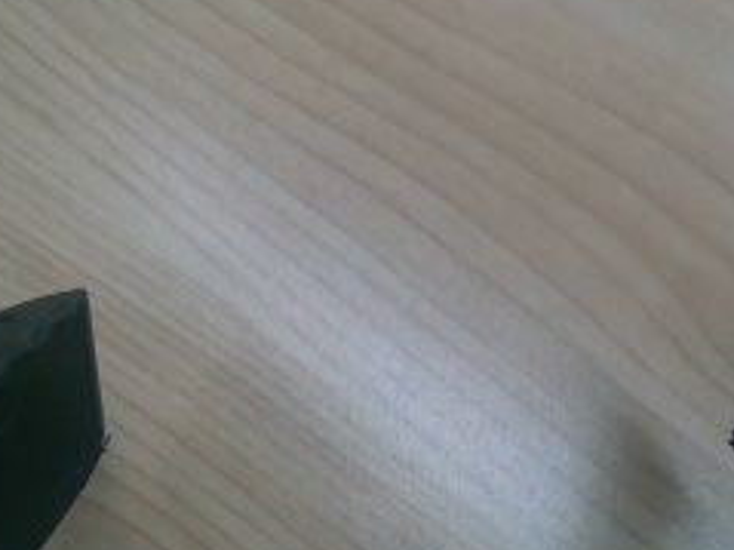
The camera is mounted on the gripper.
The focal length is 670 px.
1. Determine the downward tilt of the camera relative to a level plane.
64°.
